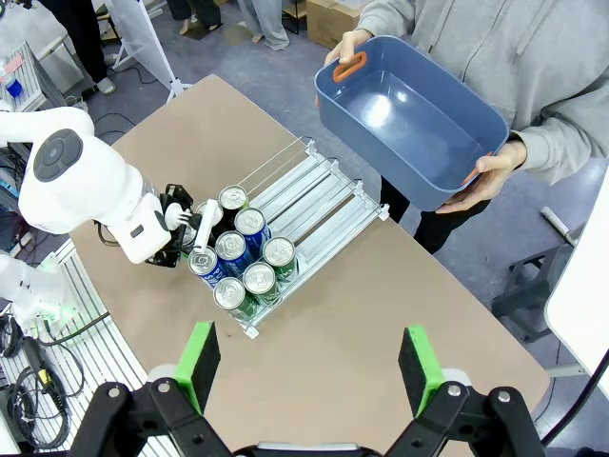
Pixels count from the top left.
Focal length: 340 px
Width of the green can at pixel 280,249 please. Roughly is fine. Say it as you would aloud. Answer: Two inches
Checking: how far is the dark can at pixel 250,224 from my camera right now? Roughly is fine. Say it as you would aloud. Answer: Twenty-two inches
Say the depth of the blue bin at pixel 398,109. Roughly is fine. Say it as you would aloud. Answer: Twenty-three inches
what depth is the green can at pixel 280,249 at
Roughly is fine. Say it as you would aloud. Answer: Twenty-two inches
